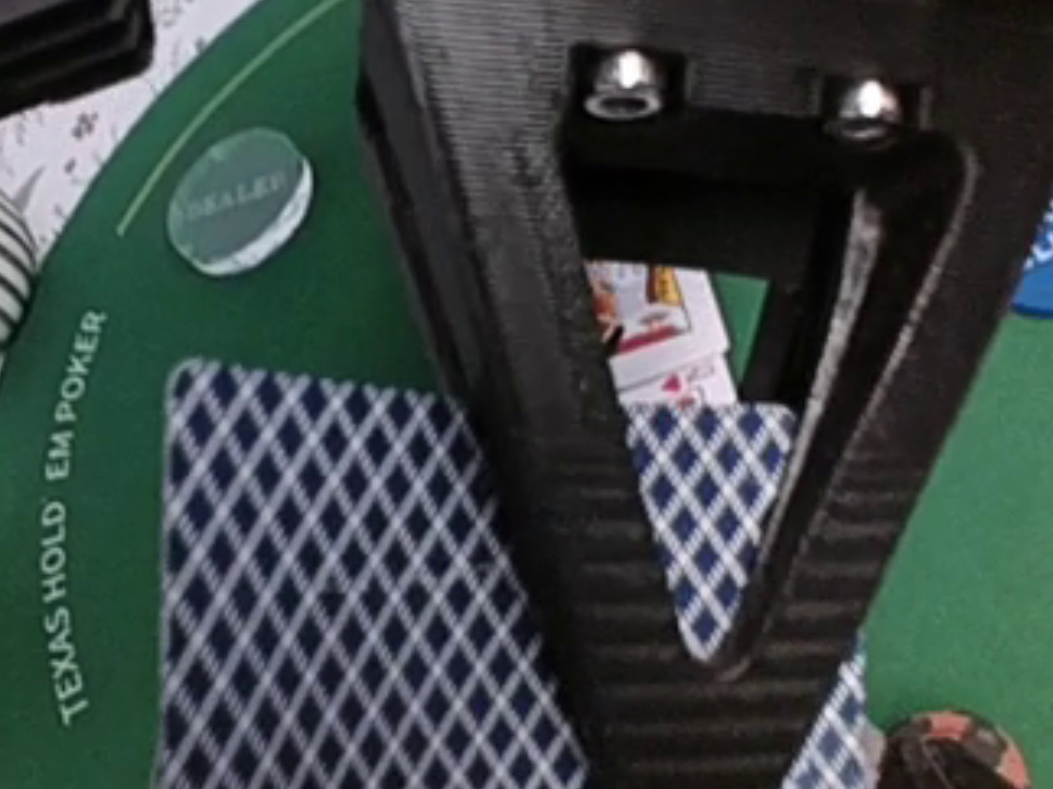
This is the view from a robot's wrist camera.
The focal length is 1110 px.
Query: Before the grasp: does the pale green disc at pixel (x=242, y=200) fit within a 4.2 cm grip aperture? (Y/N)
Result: N
